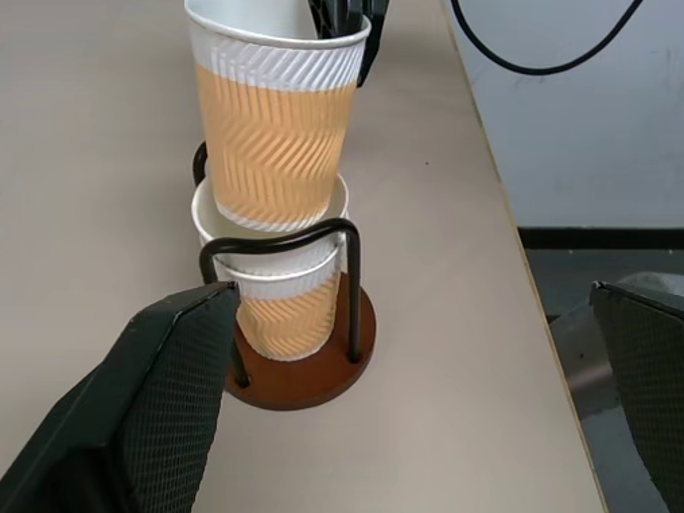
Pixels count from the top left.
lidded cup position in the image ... Lidded cup not visible.
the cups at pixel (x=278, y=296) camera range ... 246 mm.
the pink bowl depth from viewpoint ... No pink bowl visible.
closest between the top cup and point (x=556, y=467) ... The top cup.
